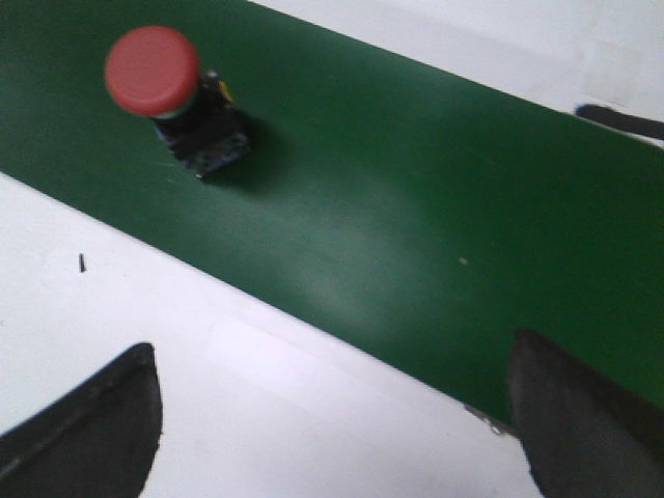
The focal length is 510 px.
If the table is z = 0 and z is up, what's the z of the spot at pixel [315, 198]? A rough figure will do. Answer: approximately 70 mm
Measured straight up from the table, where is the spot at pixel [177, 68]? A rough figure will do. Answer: approximately 154 mm
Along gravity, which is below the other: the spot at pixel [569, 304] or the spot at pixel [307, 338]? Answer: the spot at pixel [307, 338]
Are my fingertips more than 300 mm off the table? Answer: no
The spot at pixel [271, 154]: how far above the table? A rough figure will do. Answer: approximately 70 mm
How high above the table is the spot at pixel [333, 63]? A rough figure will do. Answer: approximately 70 mm
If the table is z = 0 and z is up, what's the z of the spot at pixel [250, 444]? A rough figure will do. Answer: approximately 0 mm
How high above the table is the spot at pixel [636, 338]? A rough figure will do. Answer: approximately 70 mm
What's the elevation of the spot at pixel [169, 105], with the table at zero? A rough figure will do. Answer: approximately 150 mm
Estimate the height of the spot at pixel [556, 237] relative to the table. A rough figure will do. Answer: approximately 70 mm
